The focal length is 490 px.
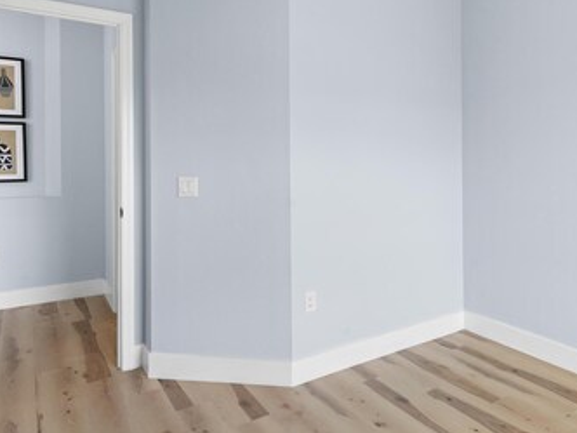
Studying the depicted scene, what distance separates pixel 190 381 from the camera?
9.66 ft

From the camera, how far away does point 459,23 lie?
128 inches

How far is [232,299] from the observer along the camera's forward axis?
2879mm

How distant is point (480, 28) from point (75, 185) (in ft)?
11.8

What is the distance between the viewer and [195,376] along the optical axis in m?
2.95

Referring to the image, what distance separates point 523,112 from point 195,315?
2299 millimetres

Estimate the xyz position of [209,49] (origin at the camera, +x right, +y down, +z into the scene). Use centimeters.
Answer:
(-42, -93, 275)

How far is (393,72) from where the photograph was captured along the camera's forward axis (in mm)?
3016

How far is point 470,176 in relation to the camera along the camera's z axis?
130 inches

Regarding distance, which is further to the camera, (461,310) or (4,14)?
(4,14)

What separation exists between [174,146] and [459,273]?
6.88 feet

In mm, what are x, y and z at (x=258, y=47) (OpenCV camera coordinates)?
(-154, -928, 2687)

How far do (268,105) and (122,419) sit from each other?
1.68 metres

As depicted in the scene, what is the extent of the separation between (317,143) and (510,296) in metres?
1.61

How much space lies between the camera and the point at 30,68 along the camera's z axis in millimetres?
4395

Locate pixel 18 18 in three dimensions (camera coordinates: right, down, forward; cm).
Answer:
(-213, -162, 430)

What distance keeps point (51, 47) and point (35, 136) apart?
75cm

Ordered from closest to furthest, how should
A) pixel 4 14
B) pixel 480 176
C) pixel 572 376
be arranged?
pixel 572 376
pixel 480 176
pixel 4 14

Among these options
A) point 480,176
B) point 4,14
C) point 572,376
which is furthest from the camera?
point 4,14

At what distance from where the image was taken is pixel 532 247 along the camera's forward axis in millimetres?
2875

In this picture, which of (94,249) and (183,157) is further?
(94,249)

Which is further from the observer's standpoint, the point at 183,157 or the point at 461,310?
the point at 461,310

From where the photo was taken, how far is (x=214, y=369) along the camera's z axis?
292 cm
